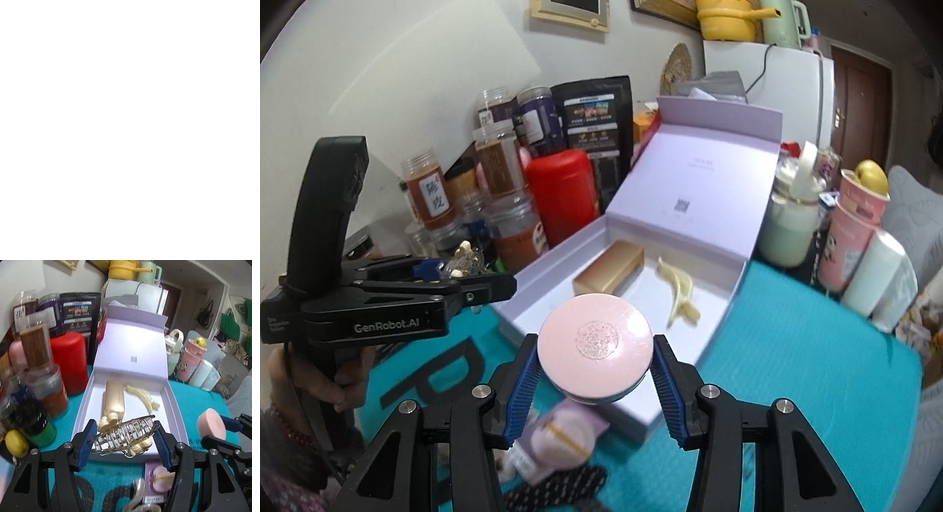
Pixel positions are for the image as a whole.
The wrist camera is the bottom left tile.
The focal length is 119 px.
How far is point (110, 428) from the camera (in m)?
0.091
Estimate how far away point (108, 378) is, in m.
0.339
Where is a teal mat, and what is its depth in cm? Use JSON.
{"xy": [197, 393], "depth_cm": 40.5}
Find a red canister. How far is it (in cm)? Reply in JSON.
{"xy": [69, 363], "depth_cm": 24.4}
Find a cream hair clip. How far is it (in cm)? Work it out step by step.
Location: (143, 396)
Edge pixels: (131, 386), (157, 410)
Apparent span = √((157 - 131)² + (410 - 386)²) = 35 px
Real span ≈ 10.0 cm
Depth = focal length × real span / apparent span = 119 × 10.0 / 35 = 34.0 cm
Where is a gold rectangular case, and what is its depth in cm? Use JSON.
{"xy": [115, 398], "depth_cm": 27.4}
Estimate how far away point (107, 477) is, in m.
0.179
